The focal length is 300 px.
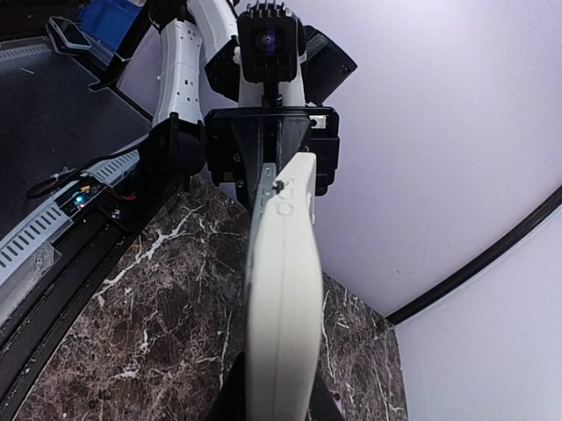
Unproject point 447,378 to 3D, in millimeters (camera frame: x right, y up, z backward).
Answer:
(429, -411, -575)

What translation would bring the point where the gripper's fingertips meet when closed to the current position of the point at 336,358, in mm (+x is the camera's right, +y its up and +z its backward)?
(126, -238, -442)

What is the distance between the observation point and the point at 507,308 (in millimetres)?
561

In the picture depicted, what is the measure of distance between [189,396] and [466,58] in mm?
753

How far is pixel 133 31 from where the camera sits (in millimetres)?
500

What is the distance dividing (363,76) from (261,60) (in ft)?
1.443

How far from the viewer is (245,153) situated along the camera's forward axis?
17.9 cm

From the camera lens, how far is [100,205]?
38.6 cm

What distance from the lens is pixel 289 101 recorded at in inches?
8.58

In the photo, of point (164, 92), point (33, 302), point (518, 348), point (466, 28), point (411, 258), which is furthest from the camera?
point (411, 258)

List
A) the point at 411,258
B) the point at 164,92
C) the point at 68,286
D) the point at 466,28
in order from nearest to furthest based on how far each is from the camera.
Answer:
1. the point at 68,286
2. the point at 164,92
3. the point at 466,28
4. the point at 411,258

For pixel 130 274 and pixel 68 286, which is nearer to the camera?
pixel 68 286

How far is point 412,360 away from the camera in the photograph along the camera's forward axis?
0.699 metres

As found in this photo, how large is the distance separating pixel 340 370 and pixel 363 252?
1.053 ft

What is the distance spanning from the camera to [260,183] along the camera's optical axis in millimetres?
157

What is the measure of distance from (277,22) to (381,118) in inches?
18.96

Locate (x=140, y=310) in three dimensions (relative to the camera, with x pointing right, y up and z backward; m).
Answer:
(-0.166, -0.125, -0.338)

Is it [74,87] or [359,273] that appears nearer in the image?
[74,87]

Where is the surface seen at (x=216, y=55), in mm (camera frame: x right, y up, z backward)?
(-65, 180, -312)

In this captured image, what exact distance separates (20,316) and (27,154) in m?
0.240

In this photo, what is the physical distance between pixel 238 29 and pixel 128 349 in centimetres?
33.4

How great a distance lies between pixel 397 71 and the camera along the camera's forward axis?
1.698ft

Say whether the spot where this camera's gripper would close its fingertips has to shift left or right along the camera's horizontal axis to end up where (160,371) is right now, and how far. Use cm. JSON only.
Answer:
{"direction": "left", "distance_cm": 13.3}

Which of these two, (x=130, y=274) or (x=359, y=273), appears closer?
(x=130, y=274)

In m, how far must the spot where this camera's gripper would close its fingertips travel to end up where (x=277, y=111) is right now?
0.167

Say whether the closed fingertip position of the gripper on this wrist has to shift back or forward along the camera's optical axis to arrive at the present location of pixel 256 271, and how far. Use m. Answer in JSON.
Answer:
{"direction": "back", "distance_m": 0.045}

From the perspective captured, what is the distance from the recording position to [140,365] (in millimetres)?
292
